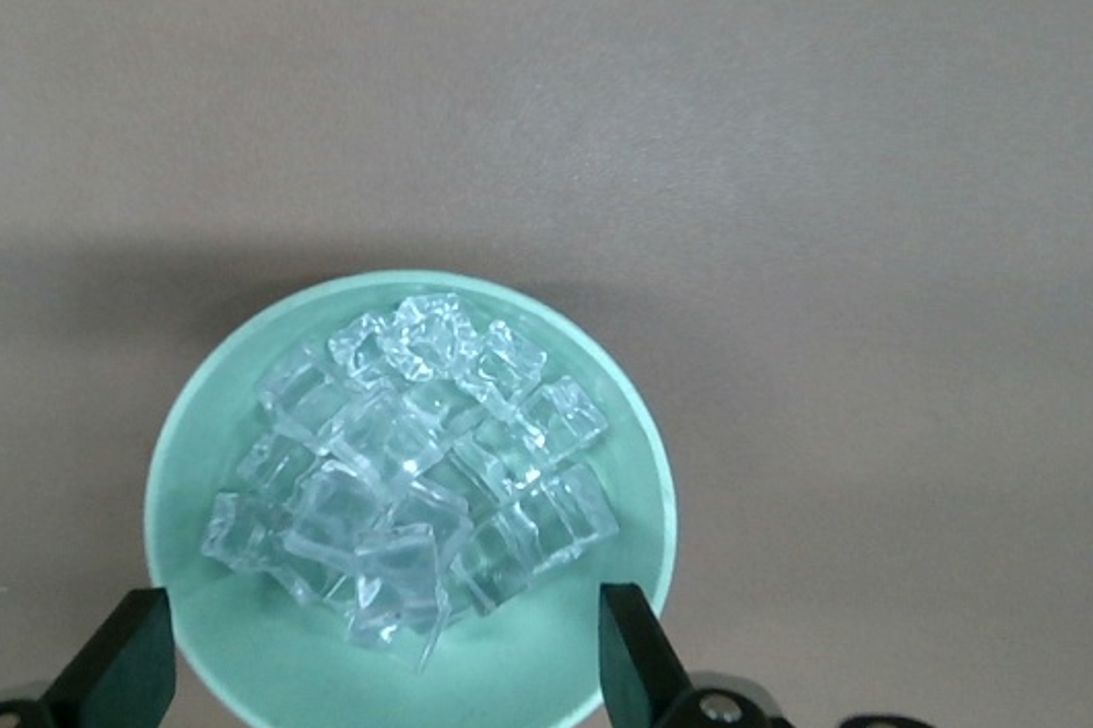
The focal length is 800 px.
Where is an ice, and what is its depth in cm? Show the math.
Pixel: (429, 339)
Endpoints: (388, 356), (471, 320)
Apparent span = √((471 − 388)² + (356 − 320)²) = 90 px
Real span ≈ 2.5 cm
Depth = focal length × real span ÷ apparent span = 800 × 2.5 ÷ 90 = 22.2 cm
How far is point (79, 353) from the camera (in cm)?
24.8
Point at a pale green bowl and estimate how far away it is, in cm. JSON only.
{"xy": [508, 683], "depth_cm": 21.6}
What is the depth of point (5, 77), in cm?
23.7
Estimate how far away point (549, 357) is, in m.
0.213
